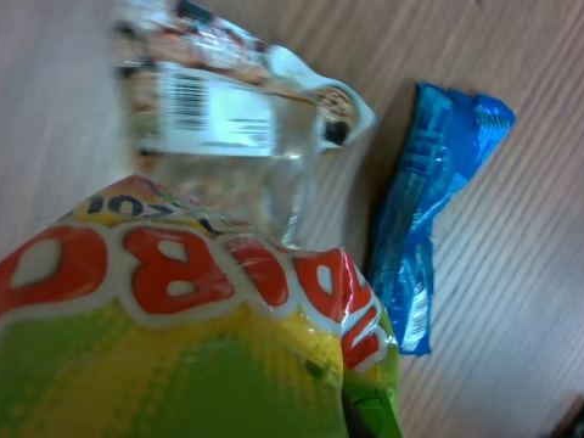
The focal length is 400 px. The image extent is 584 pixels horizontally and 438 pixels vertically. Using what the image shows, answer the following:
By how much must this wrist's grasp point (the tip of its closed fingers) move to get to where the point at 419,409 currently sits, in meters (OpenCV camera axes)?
(0.106, 0.121, 0.228)

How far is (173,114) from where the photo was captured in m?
0.225

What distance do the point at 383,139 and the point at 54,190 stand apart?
0.205 metres

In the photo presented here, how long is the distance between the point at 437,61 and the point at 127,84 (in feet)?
0.613

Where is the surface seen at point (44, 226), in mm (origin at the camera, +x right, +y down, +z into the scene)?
(-150, 5, 234)

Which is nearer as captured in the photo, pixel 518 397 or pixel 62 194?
pixel 62 194

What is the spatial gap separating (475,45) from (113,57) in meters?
0.218

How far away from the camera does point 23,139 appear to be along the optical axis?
0.720 feet

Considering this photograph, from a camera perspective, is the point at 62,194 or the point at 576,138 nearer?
the point at 62,194

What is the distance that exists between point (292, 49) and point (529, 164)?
0.603ft

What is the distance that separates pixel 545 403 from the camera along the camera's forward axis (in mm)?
343

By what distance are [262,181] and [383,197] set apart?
8.3 centimetres

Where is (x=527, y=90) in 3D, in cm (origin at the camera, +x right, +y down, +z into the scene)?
(15.6, -8.5, 26.3)

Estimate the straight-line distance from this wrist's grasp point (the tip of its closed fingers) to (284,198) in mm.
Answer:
165

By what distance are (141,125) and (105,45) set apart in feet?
0.152

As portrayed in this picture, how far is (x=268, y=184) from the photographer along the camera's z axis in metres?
0.247

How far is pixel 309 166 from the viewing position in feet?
0.819

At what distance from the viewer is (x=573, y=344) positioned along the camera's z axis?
1.082 ft

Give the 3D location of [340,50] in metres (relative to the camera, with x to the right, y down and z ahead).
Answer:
(0.029, -0.101, 0.236)

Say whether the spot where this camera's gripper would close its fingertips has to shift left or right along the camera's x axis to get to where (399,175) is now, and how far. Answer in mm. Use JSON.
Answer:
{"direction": "right", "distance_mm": 72}

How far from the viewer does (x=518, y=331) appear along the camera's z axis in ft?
1.041

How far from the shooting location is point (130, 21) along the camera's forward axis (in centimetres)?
21.2

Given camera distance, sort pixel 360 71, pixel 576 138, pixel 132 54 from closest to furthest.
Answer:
pixel 132 54
pixel 360 71
pixel 576 138

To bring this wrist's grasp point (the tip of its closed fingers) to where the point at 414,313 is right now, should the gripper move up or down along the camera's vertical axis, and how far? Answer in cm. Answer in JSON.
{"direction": "down", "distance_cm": 2.6}

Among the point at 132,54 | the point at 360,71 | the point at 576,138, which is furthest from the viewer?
the point at 576,138

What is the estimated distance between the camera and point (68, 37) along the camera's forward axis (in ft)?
0.686

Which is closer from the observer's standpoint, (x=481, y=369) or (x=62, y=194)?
(x=62, y=194)
